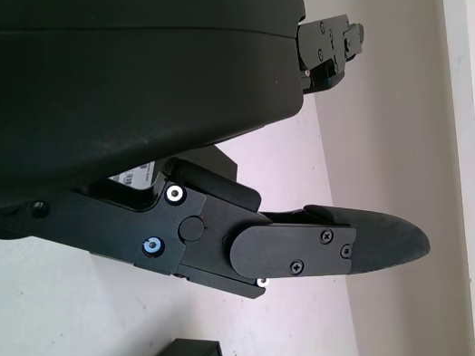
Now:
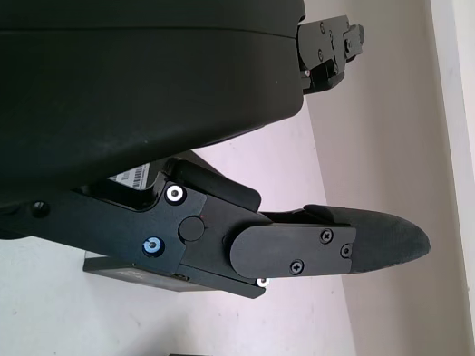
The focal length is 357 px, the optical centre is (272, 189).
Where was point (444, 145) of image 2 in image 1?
[451, 135]
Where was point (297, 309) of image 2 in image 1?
[300, 297]
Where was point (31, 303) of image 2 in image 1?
[38, 285]
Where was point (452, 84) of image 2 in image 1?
[461, 74]
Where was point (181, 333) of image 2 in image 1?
[187, 318]
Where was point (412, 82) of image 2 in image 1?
[421, 71]
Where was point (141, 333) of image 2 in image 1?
[147, 318]
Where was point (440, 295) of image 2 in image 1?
[442, 286]
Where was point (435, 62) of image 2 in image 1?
[445, 50]
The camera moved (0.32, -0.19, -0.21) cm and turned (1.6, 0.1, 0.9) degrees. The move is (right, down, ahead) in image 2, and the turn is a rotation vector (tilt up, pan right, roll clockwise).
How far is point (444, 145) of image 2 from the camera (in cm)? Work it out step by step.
Match in image 1: (451, 135)
Lens distortion: small
Corrected for the turn = (451, 135) rotated by (-1.6, -0.1, -0.9) degrees = (449, 142)
Shift in x = 449 − 444 = 5 px, too small to triangulate
Estimated depth ≈ 34.3 cm
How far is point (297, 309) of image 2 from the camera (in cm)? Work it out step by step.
Match in image 1: (300, 297)
Lens distortion: small
Corrected for the turn = (300, 297) rotated by (-1.6, -0.1, -0.9) degrees = (301, 308)
Shift in x = 301 − 297 = 4 px, too small to triangulate
Estimated depth ≈ 28.9 cm
